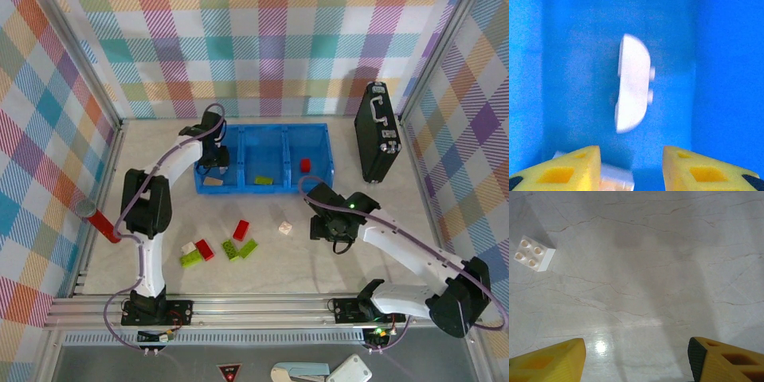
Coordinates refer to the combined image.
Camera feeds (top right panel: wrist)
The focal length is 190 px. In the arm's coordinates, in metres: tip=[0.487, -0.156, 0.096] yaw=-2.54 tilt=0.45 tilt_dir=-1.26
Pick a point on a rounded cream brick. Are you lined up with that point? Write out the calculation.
Rounded cream brick: pixel (632, 83)
Going straight down, the gripper lands at: (623, 134)
Gap right in the image ≈ 0.007 m
Gap up in the image ≈ 0.034 m
Image right, in the arm's axes = (cos(yaw), sin(yaw)) = (cos(-2.54), sin(-2.54)) = (-0.824, -0.566)
Image up, in the arm's axes = (-sin(yaw), cos(yaw)) = (0.566, -0.824)
Move = gap right × image right + gap up × image up = 0.007 × (-0.824, -0.566) + 0.034 × (0.566, -0.824) = (0.013, -0.032) m
New position = tip + move = (0.487, -0.156) + (0.013, -0.032) = (0.500, -0.188) m
Length of the move = √(0.013² + (-0.032)²) = 0.035 m
Lined up (within 0.02 m)? 0.035 ≥ 0.02, so no
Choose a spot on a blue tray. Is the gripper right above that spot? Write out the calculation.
Blue tray: pixel (735, 63)
Going straight down, the gripper lands at: (623, 134)
Gap right in the image ≈ 0.070 m
Gap up in the image ≈ 0.047 m
Image right, in the arm's axes = (cos(yaw), sin(yaw)) = (cos(-2.54), sin(-2.54)) = (-0.824, -0.566)
Image up, in the arm's axes = (-sin(yaw), cos(yaw)) = (0.566, -0.824)
Move = gap right × image right + gap up × image up = 0.070 × (-0.824, -0.566) + 0.047 × (0.566, -0.824) = (-0.031, -0.078) m
New position = tip + move = (0.487, -0.156) + (-0.031, -0.078) = (0.456, -0.234) m
Length of the move = √((-0.031)² + (-0.078)²) = 0.084 m
Lined up (within 0.02 m)? 0.084 ≥ 0.02, so no
